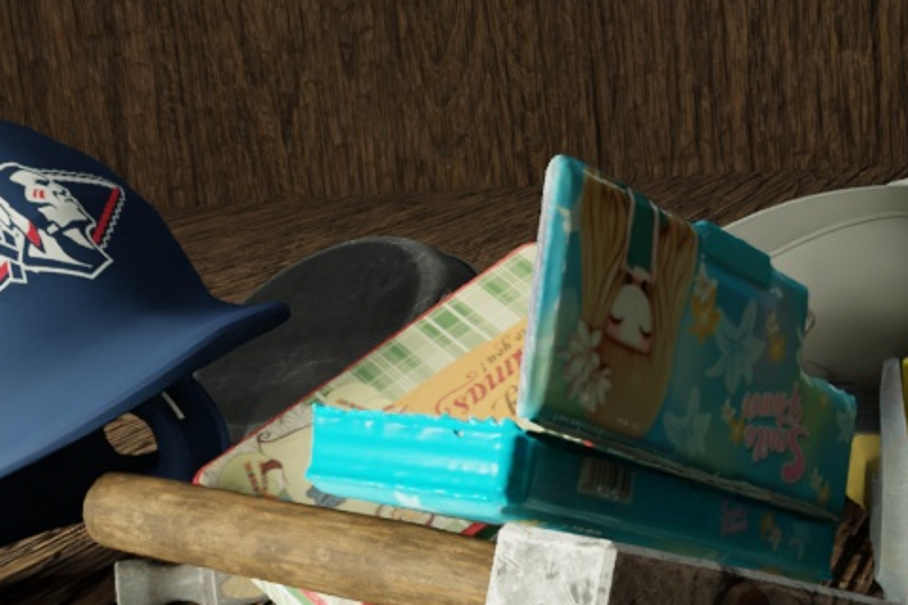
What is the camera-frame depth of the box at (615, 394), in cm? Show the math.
Edges: (317, 408), (844, 501)
Actual size across the line of sight: about 20.1 cm
Size in pixels = sqrt((844 - 317)^2 + (501 - 408)^2) = 535 px
Focal length: about 1740 px
Distance from the camera = focal length * actual size / size in pixels = 1740 * 20.1 / 535 = 65.4 cm
